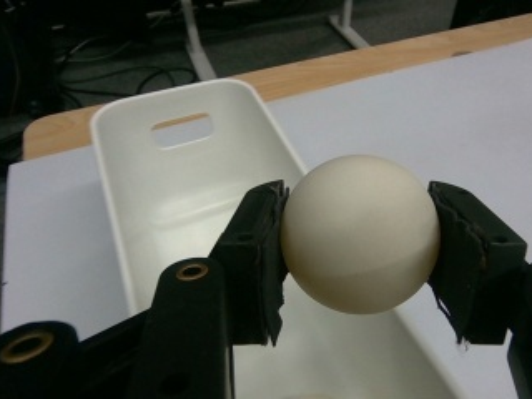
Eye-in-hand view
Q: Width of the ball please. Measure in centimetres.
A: Something like 4.0 centimetres.
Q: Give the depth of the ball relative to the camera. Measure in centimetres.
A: 8.4 centimetres, roughly.
